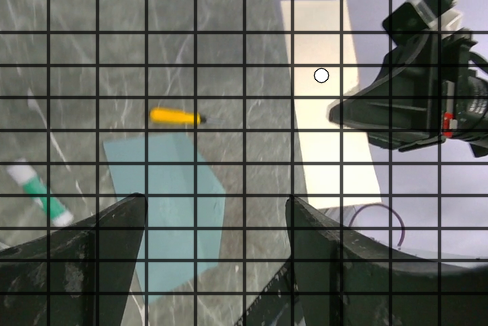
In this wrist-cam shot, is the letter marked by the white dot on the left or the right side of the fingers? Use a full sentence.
Relative to the end effector, the letter marked by the white dot falls on the right.
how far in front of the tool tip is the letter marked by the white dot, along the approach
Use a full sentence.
Along where the gripper points, the separation between its tips and the letter marked by the white dot is 13.7 cm.
